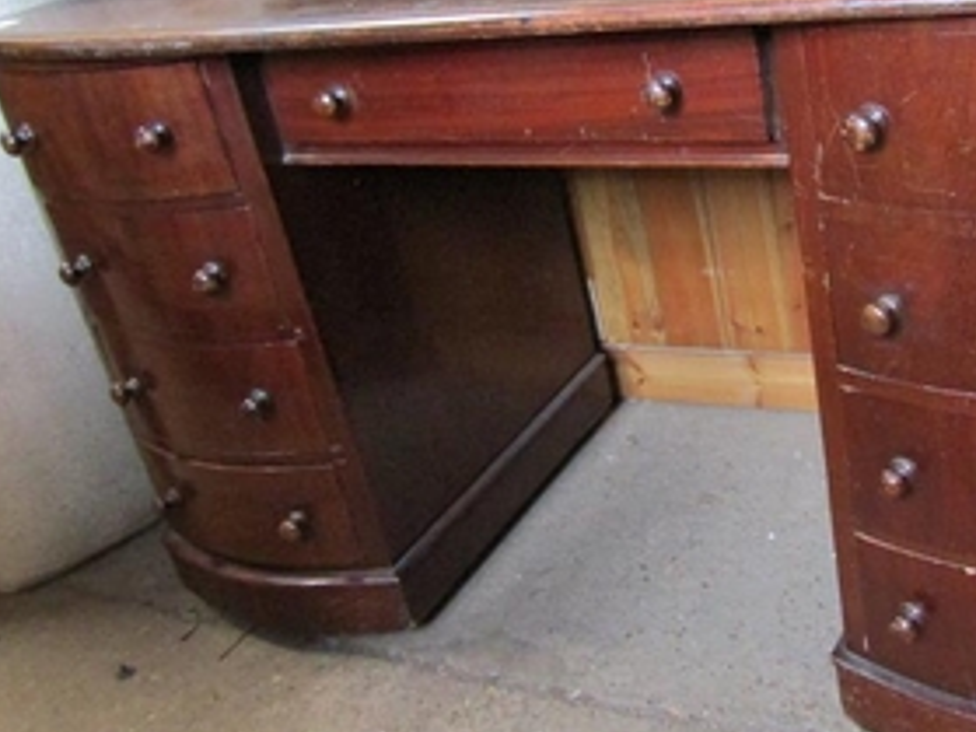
**Which one is more distant from the lens: the spot at (138, 621) or the central desk drawer at (526, 96)?**
spot at (138, 621)

**how far away is the mahogany pedestal desk from the camera in this shot
Answer in meters. Leave out the unit.**
1.43

**For this image, is the spot at (561, 103) less than 0.72m away from the camera? Answer yes or no.**
No.

**Where along the depth axis is the spot at (925, 583), counting from the camera (meters)? Leave out the unit.**
1.63

